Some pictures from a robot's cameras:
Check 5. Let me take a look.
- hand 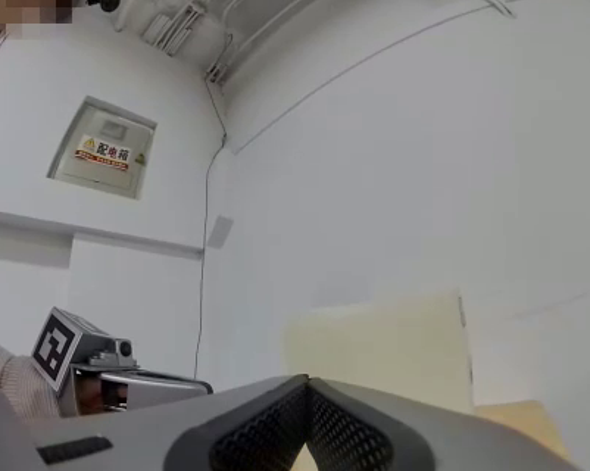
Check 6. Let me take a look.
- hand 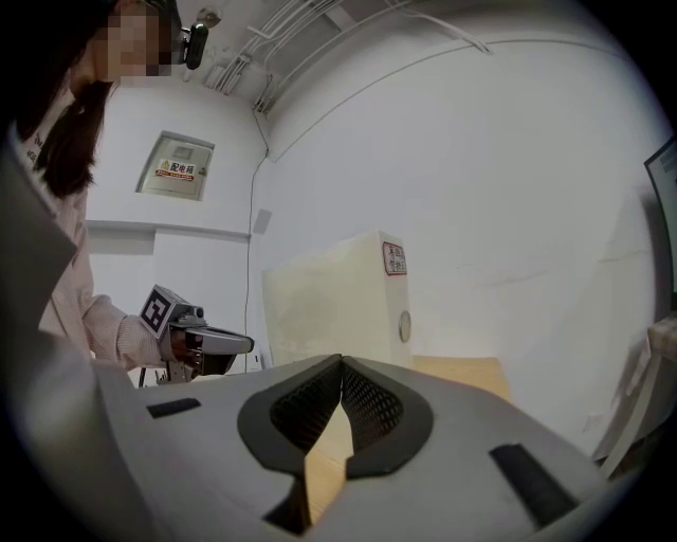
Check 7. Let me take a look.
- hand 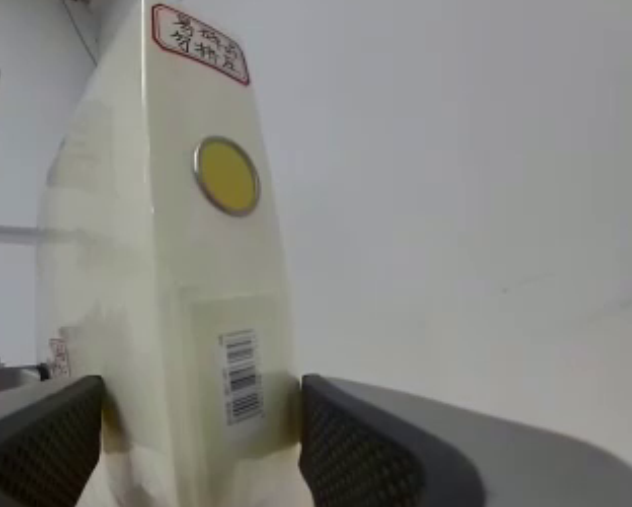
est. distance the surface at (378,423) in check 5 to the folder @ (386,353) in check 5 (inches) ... 6.0
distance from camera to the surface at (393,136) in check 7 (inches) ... 19.0
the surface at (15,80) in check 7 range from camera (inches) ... 27.6
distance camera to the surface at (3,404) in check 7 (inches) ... 2.0
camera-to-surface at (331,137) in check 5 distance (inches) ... 34.4
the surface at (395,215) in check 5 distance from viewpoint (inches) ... 25.6
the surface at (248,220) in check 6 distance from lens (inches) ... 39.8
